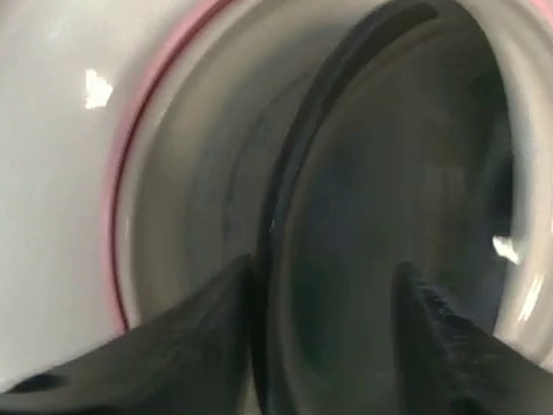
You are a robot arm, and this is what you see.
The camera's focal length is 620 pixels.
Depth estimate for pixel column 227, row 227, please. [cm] 19.0 cm.
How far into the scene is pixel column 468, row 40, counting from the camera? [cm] 19.9 cm.
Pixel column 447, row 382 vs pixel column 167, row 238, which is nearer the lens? Pixel column 447, row 382.
